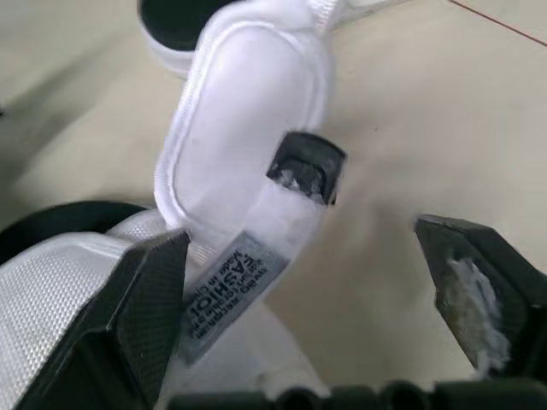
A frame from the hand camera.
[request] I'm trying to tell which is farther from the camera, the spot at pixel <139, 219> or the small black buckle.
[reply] The spot at pixel <139, 219>, I'd say.
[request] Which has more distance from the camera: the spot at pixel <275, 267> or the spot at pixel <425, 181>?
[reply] The more distant is the spot at pixel <425, 181>.
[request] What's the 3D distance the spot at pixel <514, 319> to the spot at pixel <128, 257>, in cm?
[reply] Roughly 7.8 cm in a straight line.
